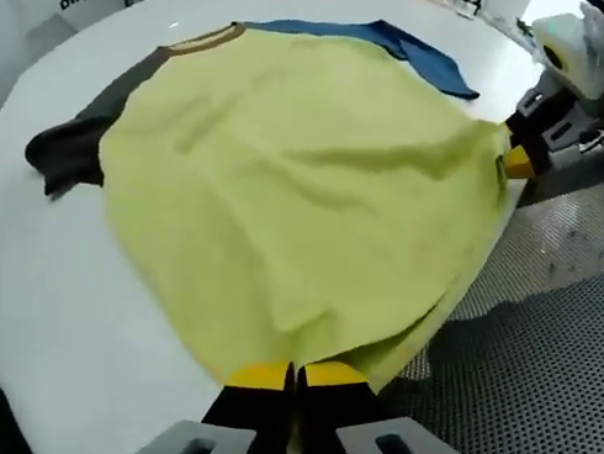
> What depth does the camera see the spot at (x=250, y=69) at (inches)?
9.2 in
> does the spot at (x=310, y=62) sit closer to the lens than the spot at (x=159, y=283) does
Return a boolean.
false
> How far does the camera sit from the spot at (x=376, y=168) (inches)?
7.0 in
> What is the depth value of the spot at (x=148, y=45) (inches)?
11.3 in
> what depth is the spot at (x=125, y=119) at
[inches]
7.5 in
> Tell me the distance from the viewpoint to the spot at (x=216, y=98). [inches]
8.1 in
